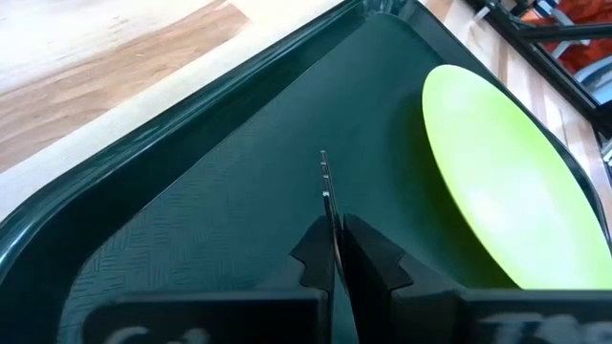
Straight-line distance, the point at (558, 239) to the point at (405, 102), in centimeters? 19.4
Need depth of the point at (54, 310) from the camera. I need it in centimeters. 9.9
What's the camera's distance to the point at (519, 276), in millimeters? 212
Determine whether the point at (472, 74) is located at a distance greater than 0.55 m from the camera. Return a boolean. False
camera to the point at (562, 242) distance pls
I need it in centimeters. 28.6
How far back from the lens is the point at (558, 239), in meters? 0.287
